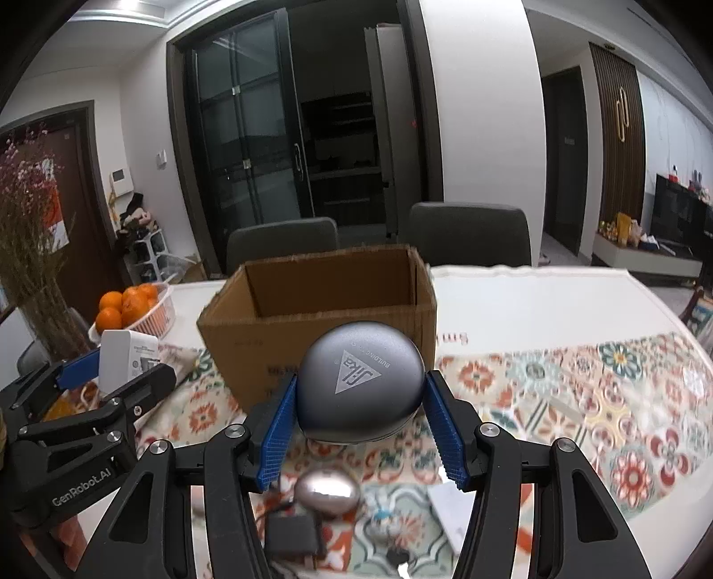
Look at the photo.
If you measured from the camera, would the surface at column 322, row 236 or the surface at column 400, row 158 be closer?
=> The surface at column 322, row 236 is nearer.
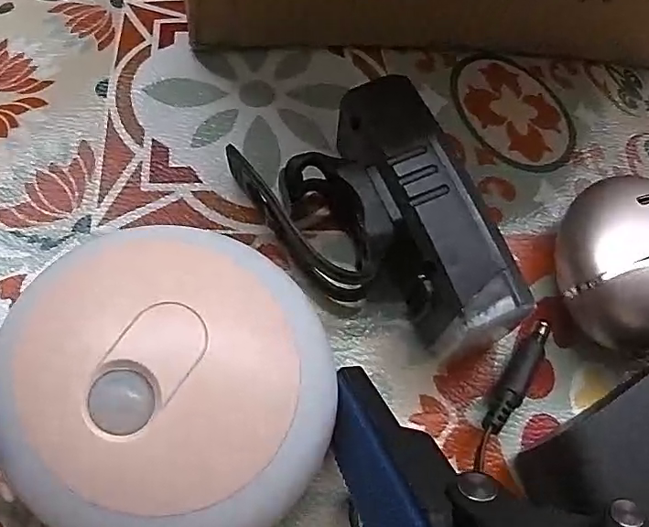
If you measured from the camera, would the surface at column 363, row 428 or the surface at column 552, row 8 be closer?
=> The surface at column 363, row 428 is nearer.
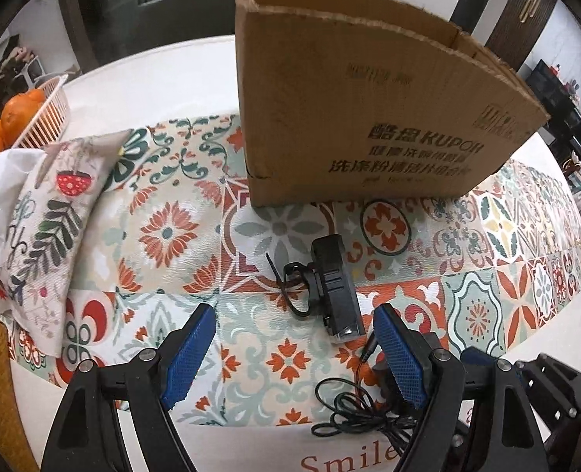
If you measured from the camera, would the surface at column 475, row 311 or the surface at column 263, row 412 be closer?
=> The surface at column 263, row 412 is nearer.
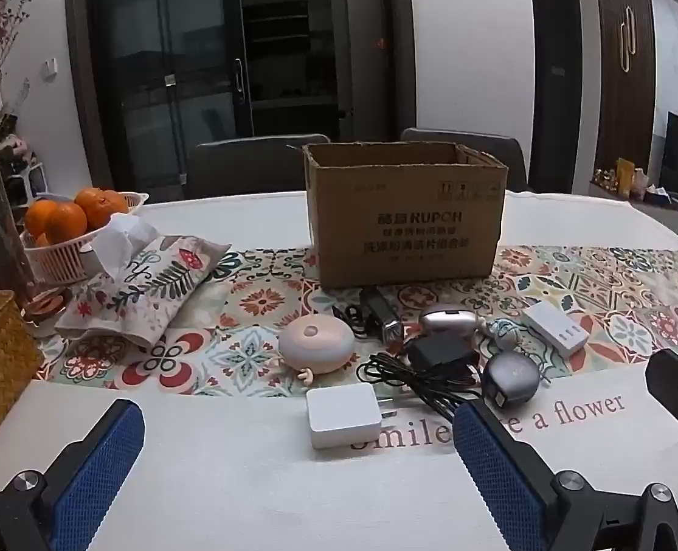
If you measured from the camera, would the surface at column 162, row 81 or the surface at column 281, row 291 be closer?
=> The surface at column 281, row 291 is nearer.
